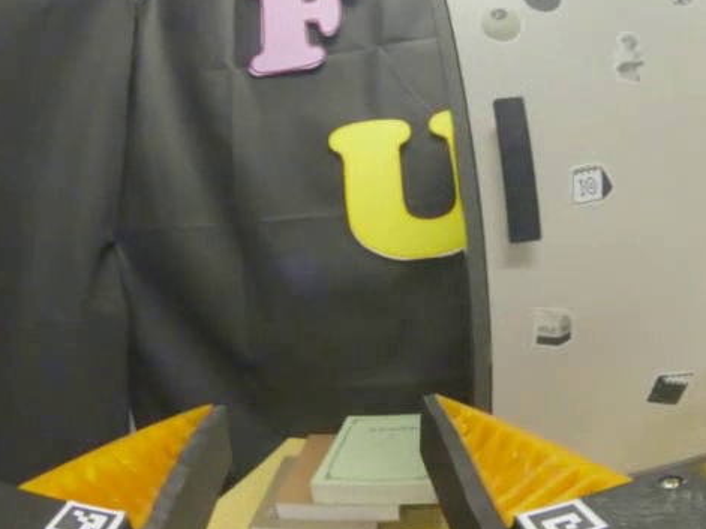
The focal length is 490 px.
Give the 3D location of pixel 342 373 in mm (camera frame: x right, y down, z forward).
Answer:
(-20, 269, 1008)

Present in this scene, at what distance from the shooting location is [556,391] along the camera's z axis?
0.47 metres

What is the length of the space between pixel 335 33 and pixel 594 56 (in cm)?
75.7

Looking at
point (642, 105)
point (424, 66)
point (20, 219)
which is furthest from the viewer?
point (424, 66)

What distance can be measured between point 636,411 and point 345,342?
2.099 feet

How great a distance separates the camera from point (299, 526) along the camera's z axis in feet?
2.01

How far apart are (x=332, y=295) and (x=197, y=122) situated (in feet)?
1.85

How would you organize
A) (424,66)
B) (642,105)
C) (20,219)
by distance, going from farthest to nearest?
(424,66), (20,219), (642,105)

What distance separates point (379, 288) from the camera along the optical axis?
0.98 metres

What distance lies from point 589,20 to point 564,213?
0.25m

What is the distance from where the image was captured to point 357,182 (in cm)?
97.7

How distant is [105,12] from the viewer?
984mm

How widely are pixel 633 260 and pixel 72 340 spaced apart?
101.5 centimetres

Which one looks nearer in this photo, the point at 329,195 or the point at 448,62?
the point at 448,62

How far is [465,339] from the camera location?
930 millimetres

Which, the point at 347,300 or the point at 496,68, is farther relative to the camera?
the point at 347,300

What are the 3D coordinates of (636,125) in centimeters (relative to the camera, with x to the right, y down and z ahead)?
(30.6, -15.1, 42.7)

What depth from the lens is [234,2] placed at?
104.8 centimetres

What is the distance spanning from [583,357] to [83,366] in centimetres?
94.9

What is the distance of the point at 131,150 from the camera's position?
105.0cm

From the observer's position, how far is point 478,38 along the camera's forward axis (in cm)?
46.0

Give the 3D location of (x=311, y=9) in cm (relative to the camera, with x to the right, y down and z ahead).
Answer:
(-9.9, -70.2, 101.3)

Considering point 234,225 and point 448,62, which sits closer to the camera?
point 448,62
